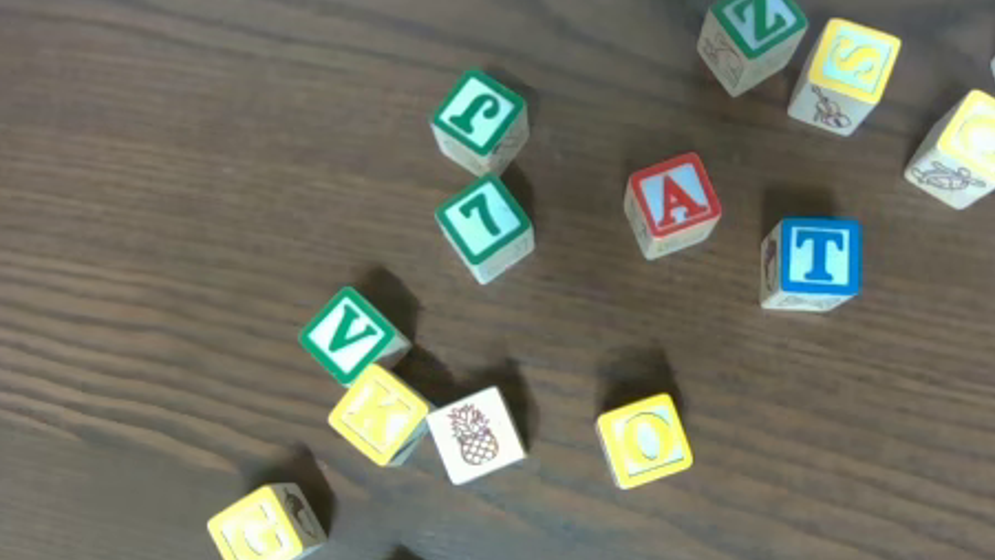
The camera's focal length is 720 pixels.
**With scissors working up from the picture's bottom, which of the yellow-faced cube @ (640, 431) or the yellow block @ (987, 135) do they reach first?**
the yellow-faced cube

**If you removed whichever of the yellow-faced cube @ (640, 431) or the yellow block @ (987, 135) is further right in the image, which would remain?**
the yellow-faced cube

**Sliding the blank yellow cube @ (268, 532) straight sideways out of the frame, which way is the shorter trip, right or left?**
left

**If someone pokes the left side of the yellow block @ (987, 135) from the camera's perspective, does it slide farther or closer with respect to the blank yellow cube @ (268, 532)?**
farther

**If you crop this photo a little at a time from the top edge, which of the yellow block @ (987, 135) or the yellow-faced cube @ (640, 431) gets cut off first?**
the yellow block

